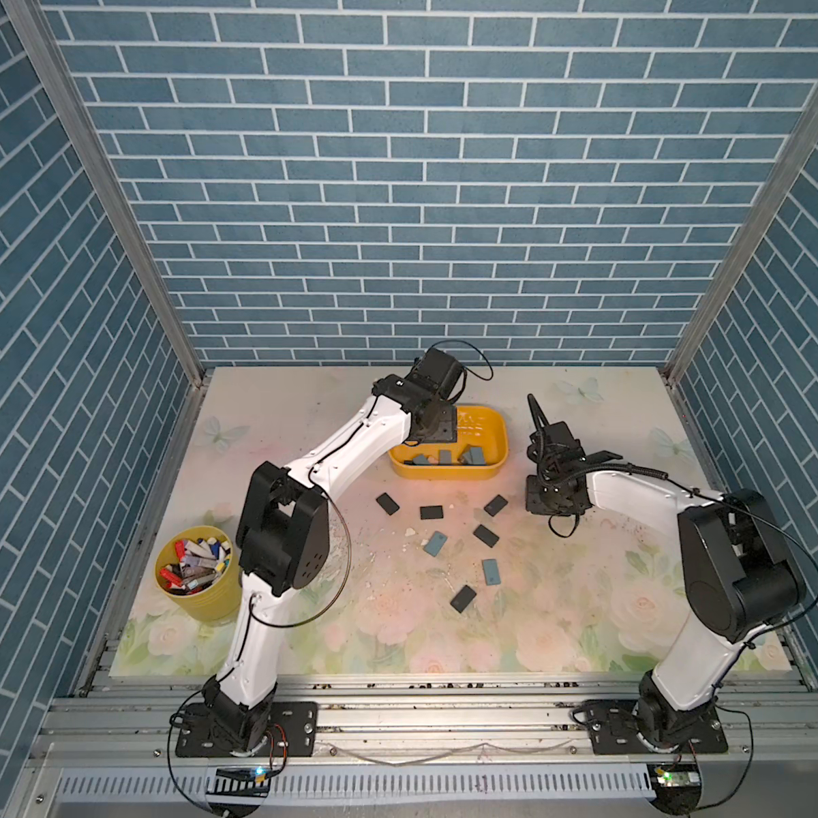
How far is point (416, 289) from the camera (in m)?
1.090
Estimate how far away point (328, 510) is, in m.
0.536
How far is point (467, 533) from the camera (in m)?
0.964
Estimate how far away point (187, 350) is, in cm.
119.4
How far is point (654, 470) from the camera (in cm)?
61.7
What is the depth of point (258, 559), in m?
0.570
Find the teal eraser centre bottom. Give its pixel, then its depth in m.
(492, 577), 0.901 m
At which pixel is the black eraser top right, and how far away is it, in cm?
(498, 503), 100.0 cm
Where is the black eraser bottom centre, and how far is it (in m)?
(459, 602), 0.874 m
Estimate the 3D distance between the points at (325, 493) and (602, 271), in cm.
80.4
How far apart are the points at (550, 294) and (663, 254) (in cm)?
23.3
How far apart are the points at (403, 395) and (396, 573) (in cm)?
39.1
